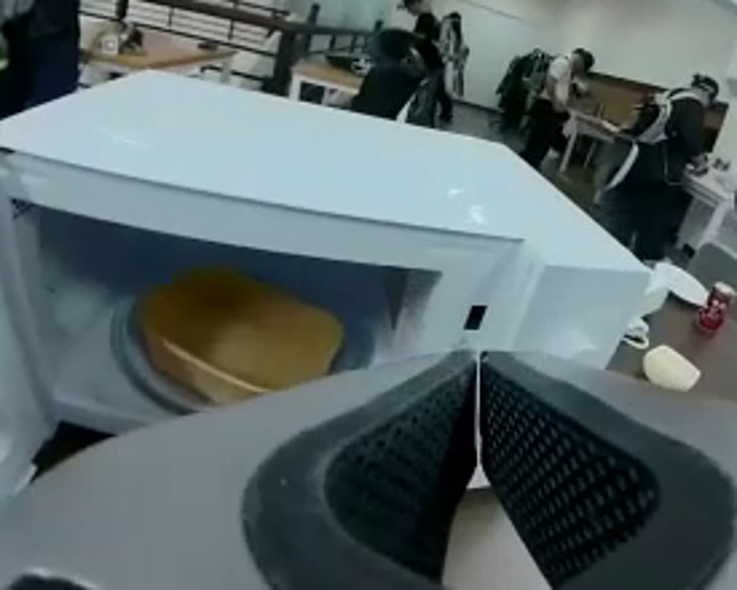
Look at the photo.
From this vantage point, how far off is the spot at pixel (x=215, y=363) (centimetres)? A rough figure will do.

About 39 cm

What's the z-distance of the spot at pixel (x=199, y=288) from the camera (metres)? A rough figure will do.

About 0.40 m

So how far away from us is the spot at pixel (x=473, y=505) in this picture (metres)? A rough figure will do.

About 0.37 m

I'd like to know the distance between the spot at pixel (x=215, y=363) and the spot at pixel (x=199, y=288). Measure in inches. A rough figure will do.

About 3 in

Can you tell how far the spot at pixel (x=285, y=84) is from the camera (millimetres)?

About 2437 mm

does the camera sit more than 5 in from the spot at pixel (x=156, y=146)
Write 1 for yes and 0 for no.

1

